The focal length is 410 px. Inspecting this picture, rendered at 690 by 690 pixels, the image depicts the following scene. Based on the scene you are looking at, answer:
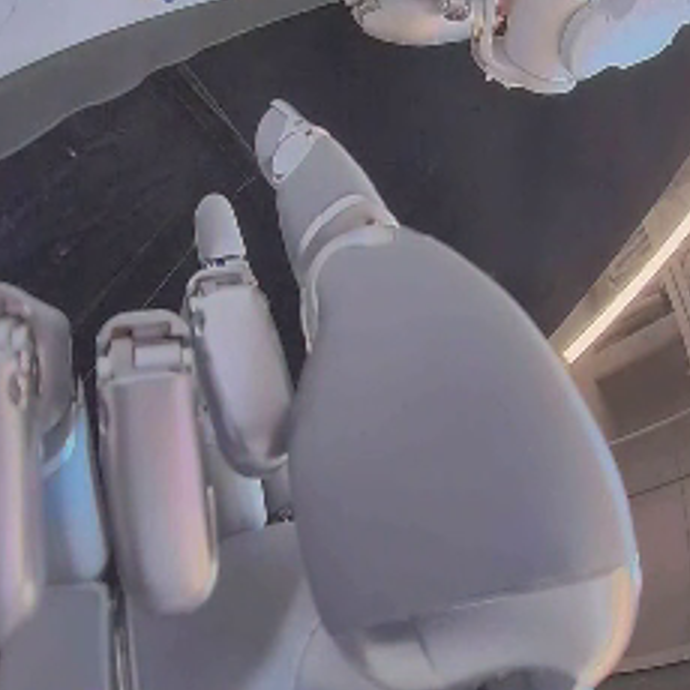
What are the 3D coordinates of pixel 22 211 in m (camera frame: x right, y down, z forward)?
(-0.571, -0.171, 0.559)

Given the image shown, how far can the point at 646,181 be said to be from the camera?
1080 millimetres

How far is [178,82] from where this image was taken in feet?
2.484

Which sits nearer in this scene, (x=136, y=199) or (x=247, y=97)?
(x=136, y=199)

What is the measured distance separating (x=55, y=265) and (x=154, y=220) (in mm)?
213

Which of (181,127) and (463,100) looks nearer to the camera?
(181,127)

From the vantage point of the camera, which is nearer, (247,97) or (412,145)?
(247,97)

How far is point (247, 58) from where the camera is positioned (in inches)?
34.07

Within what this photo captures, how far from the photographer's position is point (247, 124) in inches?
34.59

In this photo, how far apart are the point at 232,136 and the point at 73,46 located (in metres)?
0.702

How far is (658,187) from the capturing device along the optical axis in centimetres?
108.0

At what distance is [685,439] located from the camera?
2155 millimetres

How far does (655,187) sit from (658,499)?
1981mm

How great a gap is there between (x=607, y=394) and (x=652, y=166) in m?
2.032

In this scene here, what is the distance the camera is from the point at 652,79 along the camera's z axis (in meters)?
0.936

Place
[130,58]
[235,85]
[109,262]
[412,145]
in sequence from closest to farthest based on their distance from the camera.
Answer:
[130,58] → [109,262] → [235,85] → [412,145]

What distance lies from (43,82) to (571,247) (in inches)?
53.38

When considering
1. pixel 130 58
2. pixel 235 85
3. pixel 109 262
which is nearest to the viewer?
pixel 130 58

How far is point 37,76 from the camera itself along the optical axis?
0.620 ft

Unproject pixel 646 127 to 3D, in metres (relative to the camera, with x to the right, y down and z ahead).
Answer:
(0.978, -0.526, 1.005)

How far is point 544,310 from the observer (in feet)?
4.139

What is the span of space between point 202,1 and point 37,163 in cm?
50.1

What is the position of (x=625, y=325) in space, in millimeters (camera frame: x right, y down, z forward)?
(2281, -66, 2844)
